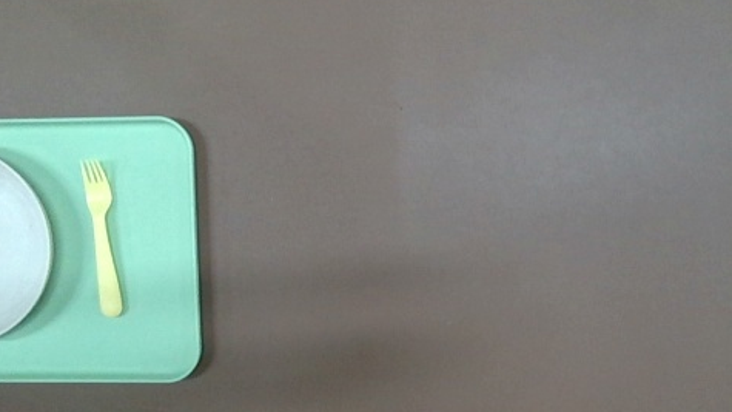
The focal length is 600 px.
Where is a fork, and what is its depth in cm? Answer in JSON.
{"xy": [94, 179], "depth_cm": 59.7}
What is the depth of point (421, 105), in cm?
58.1
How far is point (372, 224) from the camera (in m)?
0.592
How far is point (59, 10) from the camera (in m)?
0.591
